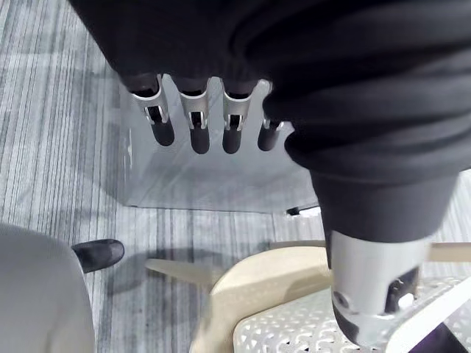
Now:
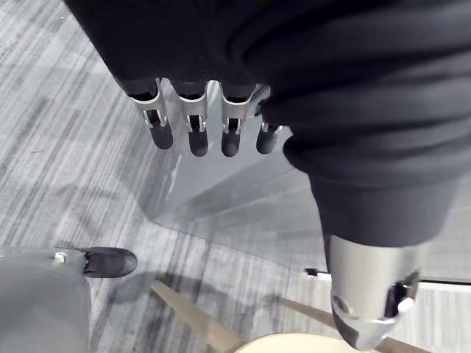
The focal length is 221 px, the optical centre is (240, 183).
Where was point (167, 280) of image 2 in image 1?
[160, 256]
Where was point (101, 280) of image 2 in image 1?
[93, 273]
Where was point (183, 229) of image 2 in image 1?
[161, 205]
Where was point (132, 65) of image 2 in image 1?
on the gripper
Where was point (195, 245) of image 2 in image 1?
[177, 217]
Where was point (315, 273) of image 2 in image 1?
[297, 212]
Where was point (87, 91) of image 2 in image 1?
[11, 90]
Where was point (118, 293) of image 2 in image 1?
[115, 281]
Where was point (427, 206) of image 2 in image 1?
on the gripper
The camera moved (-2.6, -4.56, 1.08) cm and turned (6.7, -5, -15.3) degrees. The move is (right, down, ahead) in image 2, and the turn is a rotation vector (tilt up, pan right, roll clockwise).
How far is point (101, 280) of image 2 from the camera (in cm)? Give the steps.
Match in image 1: (93, 273)
Lens distortion: small
With the camera's turn undone = (93, 273) rotated by (-6.7, 5, 15.3) degrees = (92, 258)
Shift in y = 258 - 280 = -22 px
Pixels from centre = 258 - 183 = 75 px
Depth = (focal length × move down - pixels from centre × move ahead) / shift = (221 × (-4.56) - 75 × 1.08) / (-22) = (-1007.76 - 81) / (-22) = -1088.76 / (-22) = 49.5 cm
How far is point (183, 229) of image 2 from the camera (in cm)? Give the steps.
Match in image 1: (161, 205)
Lens distortion: small
With the camera's turn undone = (161, 205) rotated by (-6.7, 5, 15.3) degrees = (175, 211)
Shift in y = 211 - 229 = -18 px
Pixels from centre = 211 - 183 = 28 px
Depth = (focal length × move down - pixels from centre × move ahead) / shift = (221 × (-4.56) - 28 × 1.08) / (-18) = (-1007.76 - 30.24) / (-18) = -1038 / (-18) = 57.7 cm
